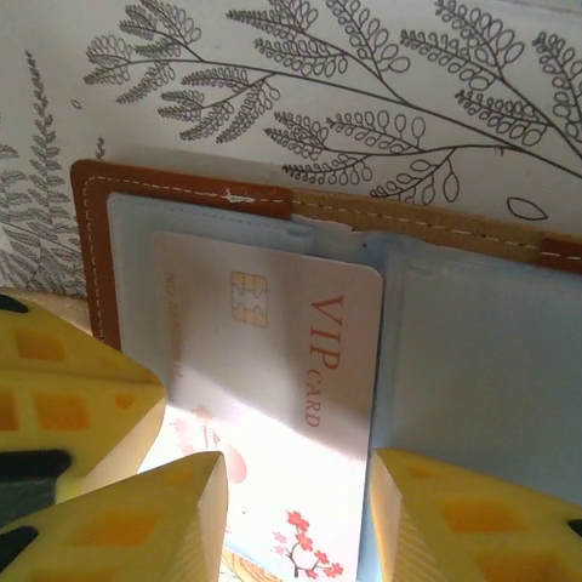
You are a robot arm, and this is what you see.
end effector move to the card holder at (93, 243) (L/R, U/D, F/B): 50 millimetres left / 33 millimetres up / 41 millimetres forward.
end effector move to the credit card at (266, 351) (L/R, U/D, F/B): 7 millimetres left / 17 millimetres up / 17 millimetres forward.
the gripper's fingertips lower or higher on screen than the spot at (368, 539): Higher.
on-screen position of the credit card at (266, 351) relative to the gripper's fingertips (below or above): Above.
